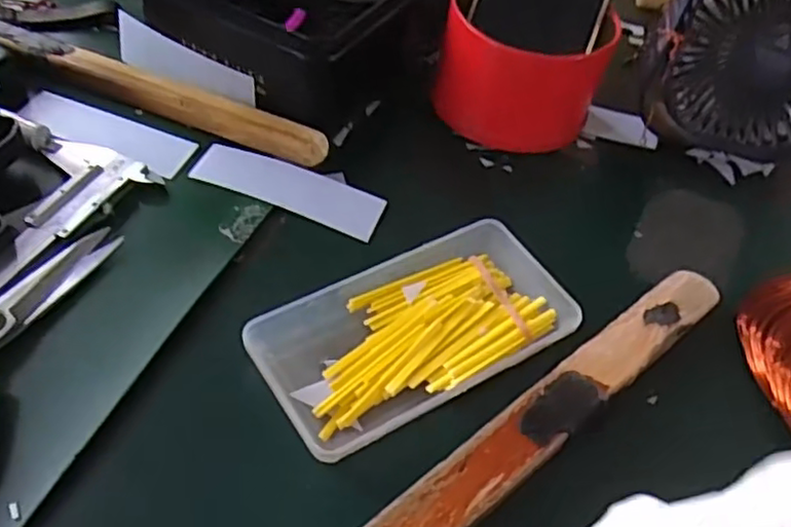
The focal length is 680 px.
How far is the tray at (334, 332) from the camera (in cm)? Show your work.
Edges: (276, 400), (537, 259)
Actual size ≈ 14.7 cm
Size in the image = sqrt((537 - 276)^2 + (400 - 259)^2) = 297 px
Depth = focal length * actual size / size in the image = 680 * 14.7 / 297 = 33.7 cm
